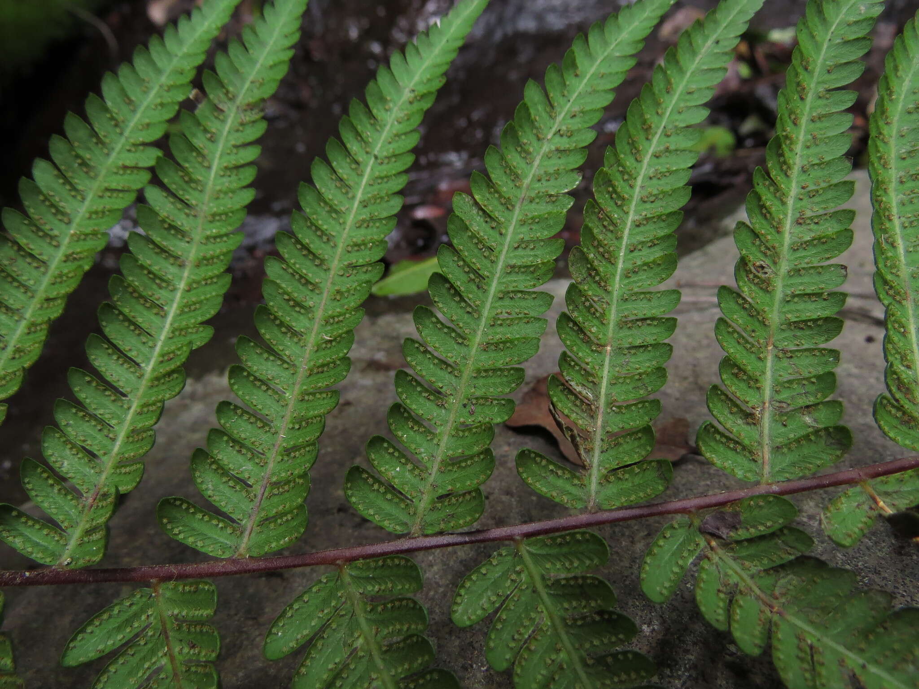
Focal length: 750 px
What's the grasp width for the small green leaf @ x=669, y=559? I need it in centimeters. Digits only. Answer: 0.6
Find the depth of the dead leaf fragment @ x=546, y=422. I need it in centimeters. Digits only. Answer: 16.3
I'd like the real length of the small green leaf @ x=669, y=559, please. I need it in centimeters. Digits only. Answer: 1.3
